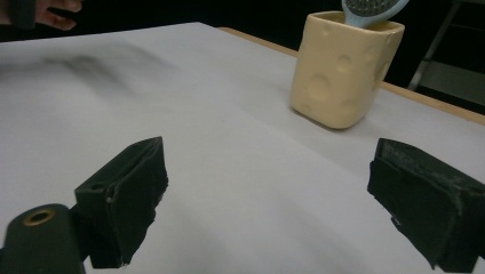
Relative to the camera, the cup sits at a depth of 24.4 centimetres.
To grasp the cup, the gripper must open about 9.5 centimetres.
